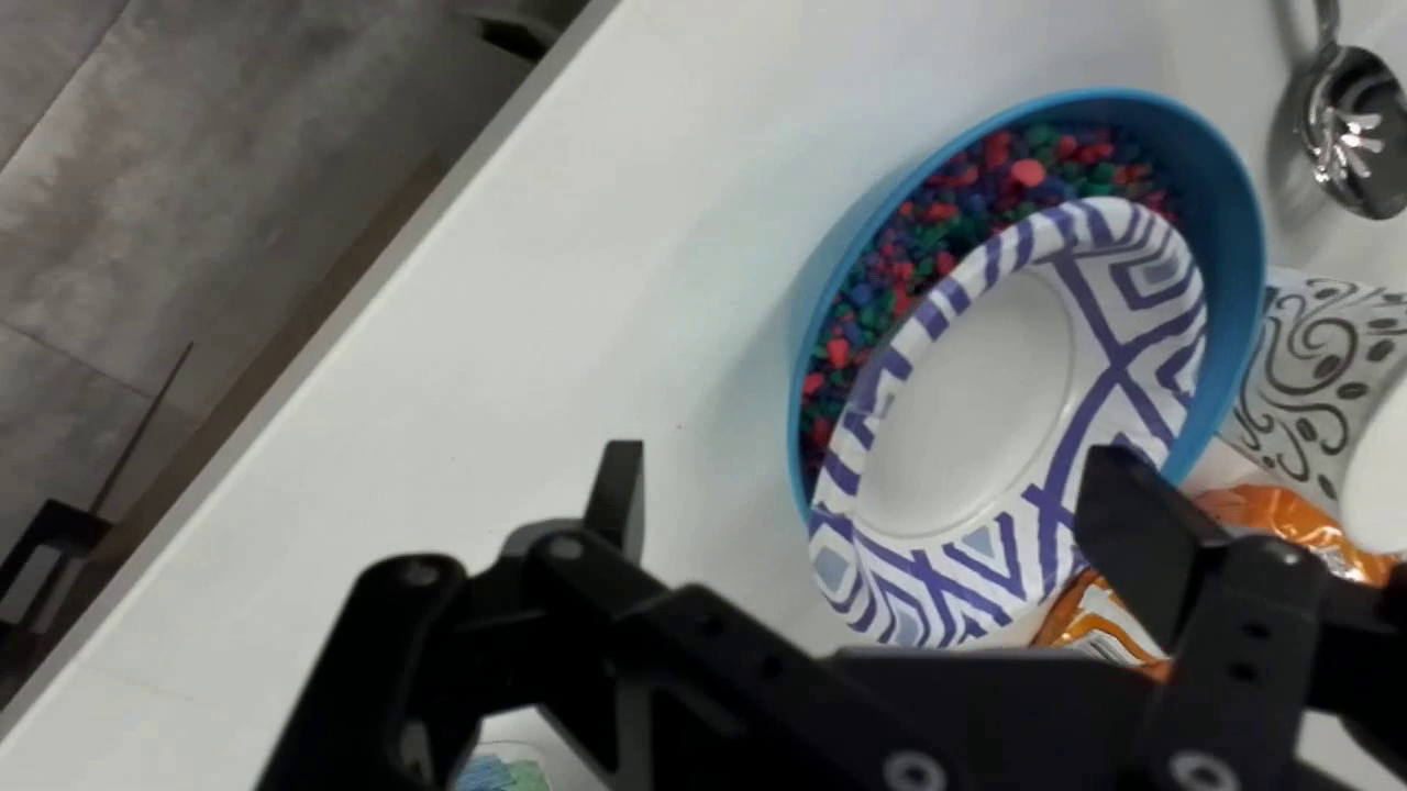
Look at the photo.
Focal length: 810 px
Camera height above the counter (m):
0.250
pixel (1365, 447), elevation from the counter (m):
0.114
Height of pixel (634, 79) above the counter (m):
0.000
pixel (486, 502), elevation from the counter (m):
0.000
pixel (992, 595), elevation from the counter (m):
0.041
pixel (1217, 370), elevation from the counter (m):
0.061
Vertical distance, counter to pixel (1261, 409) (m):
0.075
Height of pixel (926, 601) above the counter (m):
0.041
